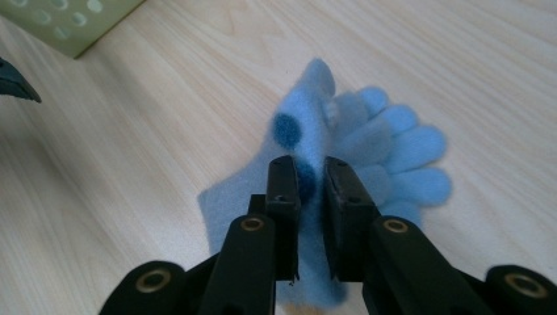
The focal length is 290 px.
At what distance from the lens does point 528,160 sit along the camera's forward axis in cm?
14.6

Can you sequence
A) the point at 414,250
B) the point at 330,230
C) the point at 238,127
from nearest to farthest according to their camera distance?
the point at 414,250 < the point at 330,230 < the point at 238,127

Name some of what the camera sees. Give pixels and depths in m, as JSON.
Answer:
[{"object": "top glove", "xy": [394, 138], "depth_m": 0.153}]

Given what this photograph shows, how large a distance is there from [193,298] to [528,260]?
0.158 metres

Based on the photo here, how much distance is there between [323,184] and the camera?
9.5 cm

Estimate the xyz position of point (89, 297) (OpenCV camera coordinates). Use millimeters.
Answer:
(-113, 84, 170)

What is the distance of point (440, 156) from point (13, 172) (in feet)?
0.937

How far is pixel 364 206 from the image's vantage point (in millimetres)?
73

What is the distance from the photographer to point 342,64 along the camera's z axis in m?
0.180

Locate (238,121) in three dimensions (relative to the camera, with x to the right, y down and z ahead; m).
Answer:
(-0.025, -0.024, 0.183)

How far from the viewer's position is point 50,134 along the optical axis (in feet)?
0.688

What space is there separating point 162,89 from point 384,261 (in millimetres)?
189

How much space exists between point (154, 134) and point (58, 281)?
109 mm

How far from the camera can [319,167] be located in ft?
0.322

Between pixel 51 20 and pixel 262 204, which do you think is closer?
pixel 262 204

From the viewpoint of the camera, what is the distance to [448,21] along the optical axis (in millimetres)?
175

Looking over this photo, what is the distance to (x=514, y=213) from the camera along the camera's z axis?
0.141 metres

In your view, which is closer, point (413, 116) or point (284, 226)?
point (284, 226)
